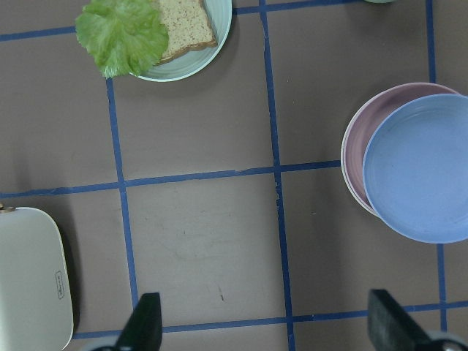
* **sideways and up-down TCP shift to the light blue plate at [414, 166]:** right 25.5 centimetres, up 3.3 centimetres
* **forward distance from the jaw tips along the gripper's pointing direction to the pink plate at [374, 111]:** 35.1 centimetres
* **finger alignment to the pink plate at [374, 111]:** right 18.7 centimetres, up 11.4 centimetres
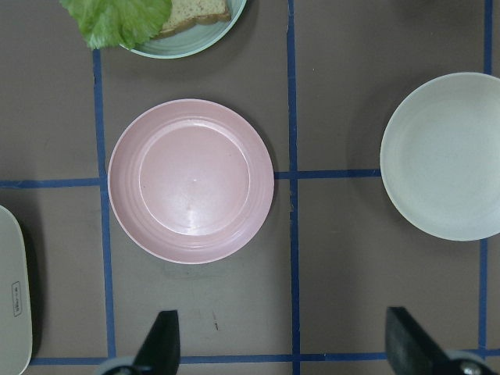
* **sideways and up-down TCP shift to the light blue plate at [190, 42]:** left 9.1 centimetres, up 20.4 centimetres
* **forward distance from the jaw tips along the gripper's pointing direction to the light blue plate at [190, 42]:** 30.9 centimetres
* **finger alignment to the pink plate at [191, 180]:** left 9.2 centimetres, up 3.4 centimetres
